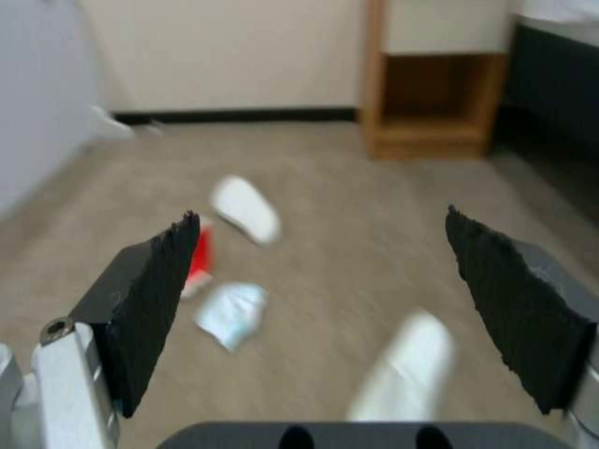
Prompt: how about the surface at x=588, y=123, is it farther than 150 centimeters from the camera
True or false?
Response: False.

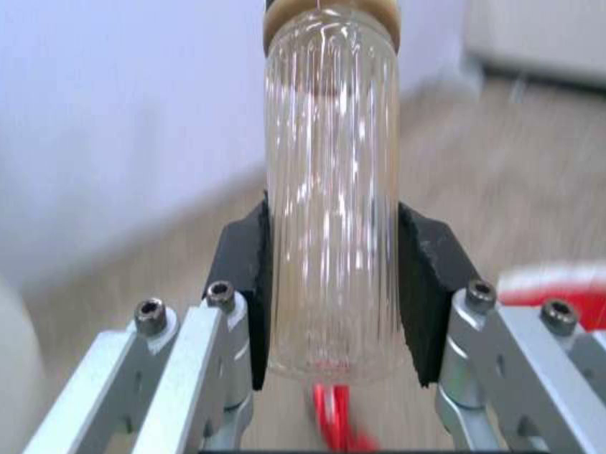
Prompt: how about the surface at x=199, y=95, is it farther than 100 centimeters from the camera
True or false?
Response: False.

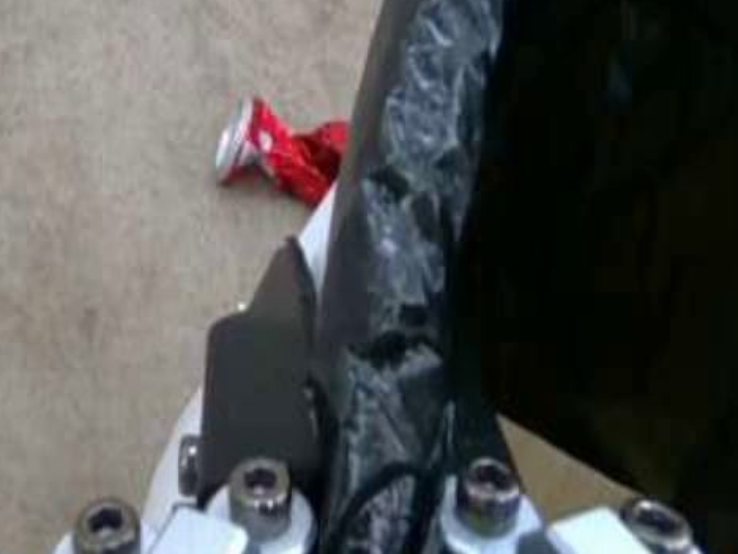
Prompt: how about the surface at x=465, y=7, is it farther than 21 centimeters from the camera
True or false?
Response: False.

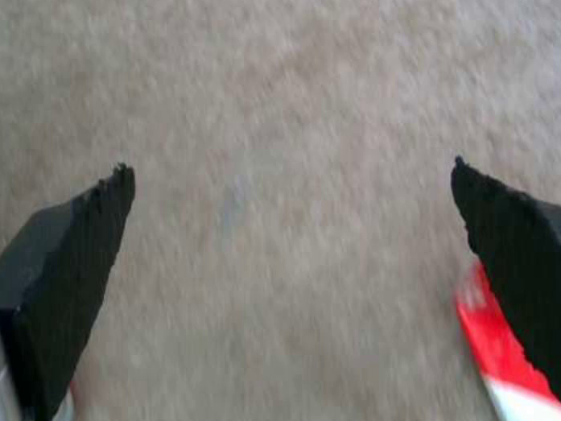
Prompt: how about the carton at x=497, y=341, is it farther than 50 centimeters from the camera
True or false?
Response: False.

